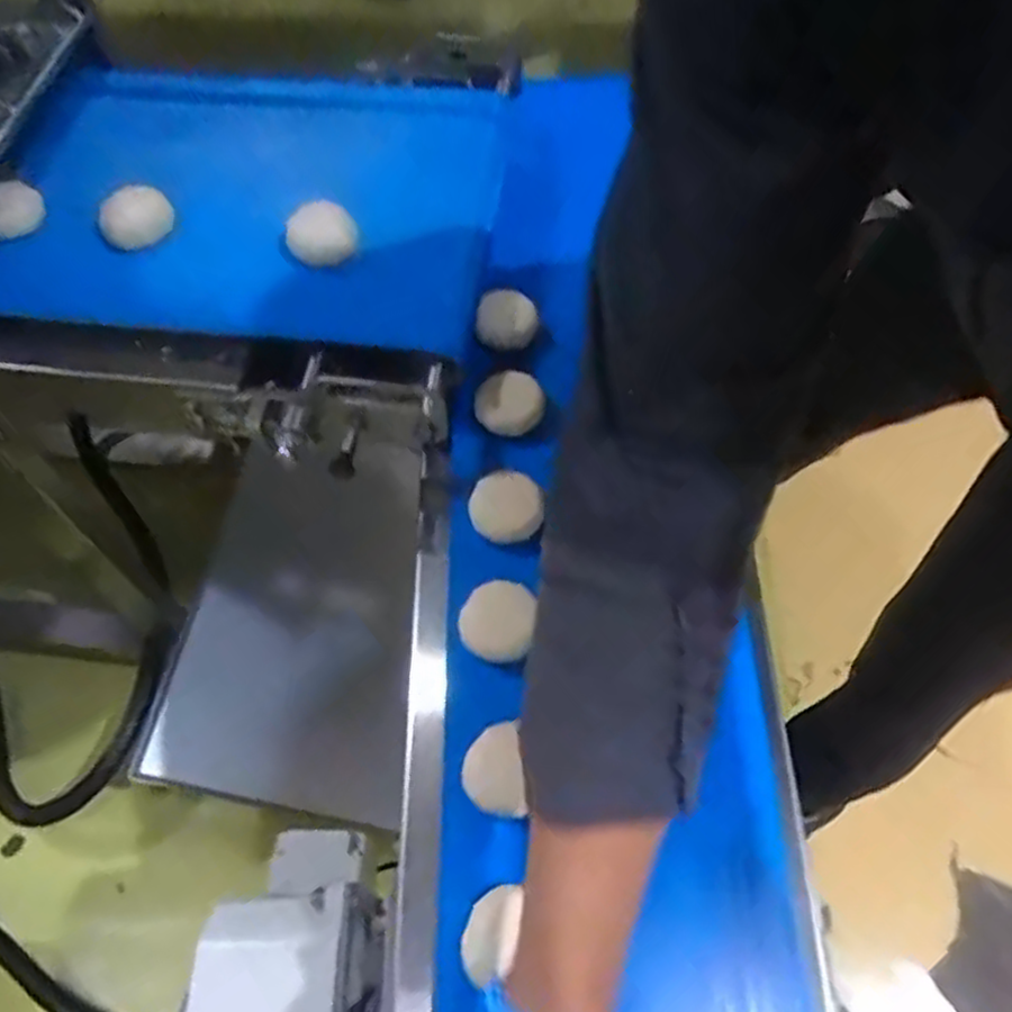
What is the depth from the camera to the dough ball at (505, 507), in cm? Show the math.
Edges: (467, 507), (543, 507)
True span parallel to the image plane: about 5.3 cm
Span in the image = 543 - 467 = 76 px
Focal length: about 830 px
Depth = focal length * true span / span in the image = 830 * 5.3 / 76 = 57.9 cm
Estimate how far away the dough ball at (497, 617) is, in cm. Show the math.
Edges: (497, 579), (497, 664)
True span parallel to the image plane: about 5.5 cm
Span in the image = 664 - 579 = 85 px
Depth = focal length * true span / span in the image = 830 * 5.5 / 85 = 53.7 cm
